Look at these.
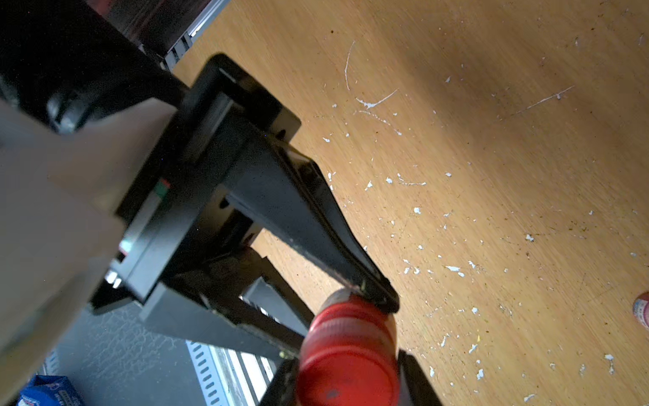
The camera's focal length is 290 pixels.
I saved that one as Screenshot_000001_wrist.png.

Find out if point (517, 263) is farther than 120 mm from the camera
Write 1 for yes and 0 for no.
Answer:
1
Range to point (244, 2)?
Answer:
It's 492 mm away.
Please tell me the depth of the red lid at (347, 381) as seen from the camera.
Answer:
Depth: 81 mm.
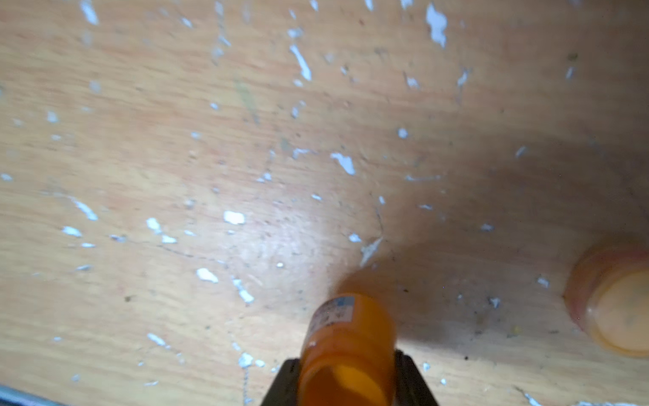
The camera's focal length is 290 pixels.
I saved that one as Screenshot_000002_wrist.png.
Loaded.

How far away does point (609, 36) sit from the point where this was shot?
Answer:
It's 81 mm away.
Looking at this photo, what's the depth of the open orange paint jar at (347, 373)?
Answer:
Somewhere near 77 mm.
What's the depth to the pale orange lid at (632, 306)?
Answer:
Roughly 86 mm.
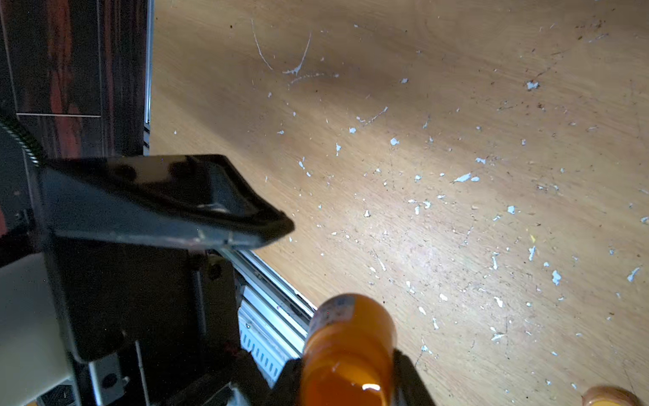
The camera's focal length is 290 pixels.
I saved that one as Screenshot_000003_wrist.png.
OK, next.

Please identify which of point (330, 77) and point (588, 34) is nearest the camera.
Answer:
Point (588, 34).
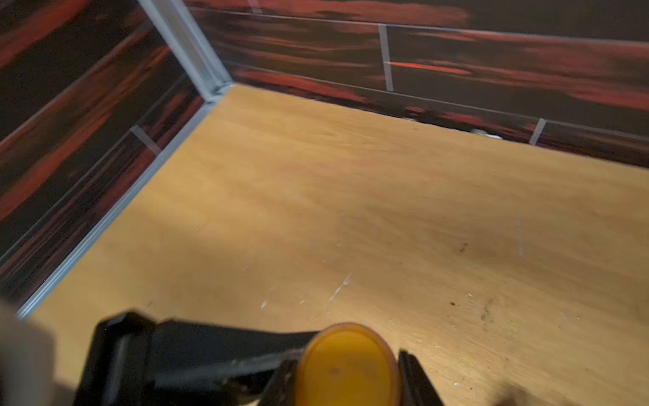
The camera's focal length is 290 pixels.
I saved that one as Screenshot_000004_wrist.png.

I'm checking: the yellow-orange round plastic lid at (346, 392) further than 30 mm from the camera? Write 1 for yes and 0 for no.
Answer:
1
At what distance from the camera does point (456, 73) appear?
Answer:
Roughly 380 mm.
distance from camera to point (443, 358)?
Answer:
Point (443, 358) sits about 295 mm away.
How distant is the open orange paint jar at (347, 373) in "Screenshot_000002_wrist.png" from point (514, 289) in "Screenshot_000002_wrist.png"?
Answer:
It's about 70 mm.
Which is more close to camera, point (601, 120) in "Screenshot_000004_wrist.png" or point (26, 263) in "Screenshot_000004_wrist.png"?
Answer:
Point (601, 120) in "Screenshot_000004_wrist.png".
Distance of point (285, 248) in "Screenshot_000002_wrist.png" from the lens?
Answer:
That's 116 mm.
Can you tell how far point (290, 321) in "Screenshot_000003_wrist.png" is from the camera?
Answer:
About 424 mm.
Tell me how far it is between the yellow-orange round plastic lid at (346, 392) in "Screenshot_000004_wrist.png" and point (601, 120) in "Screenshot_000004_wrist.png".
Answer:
Roughly 433 mm.
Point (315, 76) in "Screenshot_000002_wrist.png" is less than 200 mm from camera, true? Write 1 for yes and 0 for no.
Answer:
1
